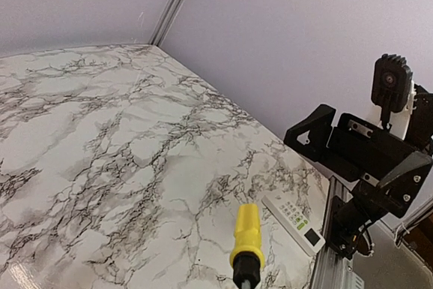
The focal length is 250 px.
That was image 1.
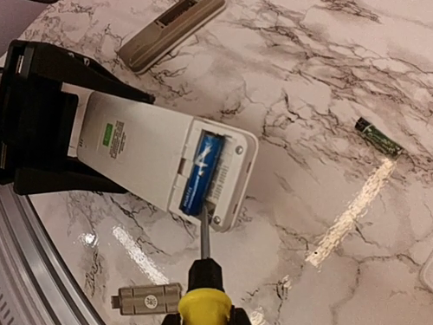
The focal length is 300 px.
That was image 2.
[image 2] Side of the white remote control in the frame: left.
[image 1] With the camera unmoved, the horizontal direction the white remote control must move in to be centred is left.
